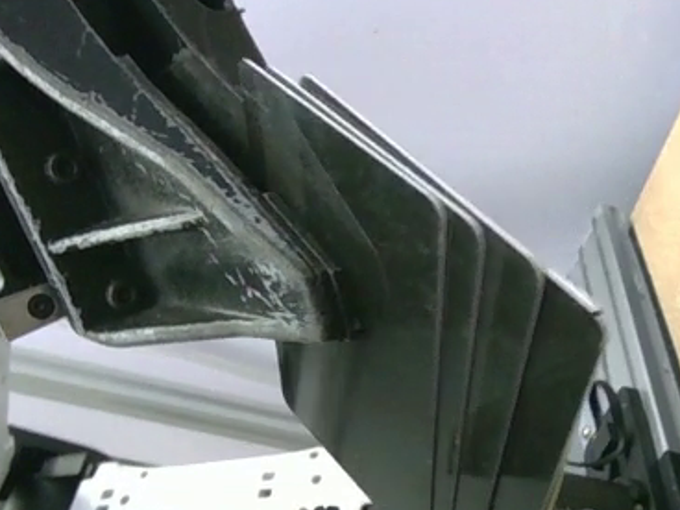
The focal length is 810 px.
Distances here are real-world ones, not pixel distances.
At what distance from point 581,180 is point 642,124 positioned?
6.4 cm

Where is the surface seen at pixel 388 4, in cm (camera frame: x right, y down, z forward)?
(3.6, -17.1, 57.3)

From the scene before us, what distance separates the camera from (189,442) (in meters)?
0.841

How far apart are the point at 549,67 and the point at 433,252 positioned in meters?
0.506

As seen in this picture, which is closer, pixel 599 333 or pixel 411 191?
pixel 599 333

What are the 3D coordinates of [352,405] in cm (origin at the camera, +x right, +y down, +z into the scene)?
(0.3, 2.9, 15.2)

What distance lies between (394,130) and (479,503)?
1.704ft

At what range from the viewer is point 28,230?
18.7 centimetres

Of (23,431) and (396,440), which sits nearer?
(396,440)

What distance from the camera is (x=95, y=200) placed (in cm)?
18.9

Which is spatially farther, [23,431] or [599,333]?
[23,431]

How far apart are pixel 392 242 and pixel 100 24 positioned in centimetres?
9.0

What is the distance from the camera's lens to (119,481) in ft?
1.537

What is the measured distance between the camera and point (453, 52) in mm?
585

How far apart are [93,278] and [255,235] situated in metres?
0.064

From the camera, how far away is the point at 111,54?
16.4 centimetres

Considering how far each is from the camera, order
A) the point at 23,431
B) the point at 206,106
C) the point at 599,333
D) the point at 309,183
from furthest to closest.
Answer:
1. the point at 23,431
2. the point at 206,106
3. the point at 309,183
4. the point at 599,333

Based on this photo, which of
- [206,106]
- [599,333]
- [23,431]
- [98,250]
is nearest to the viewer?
[599,333]

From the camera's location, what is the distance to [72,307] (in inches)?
7.43

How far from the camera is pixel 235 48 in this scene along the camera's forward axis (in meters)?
0.173

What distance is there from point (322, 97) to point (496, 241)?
4.2cm

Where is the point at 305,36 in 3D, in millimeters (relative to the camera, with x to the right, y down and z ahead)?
(-21, -153, 596)

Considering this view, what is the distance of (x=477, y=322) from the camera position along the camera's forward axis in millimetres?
109
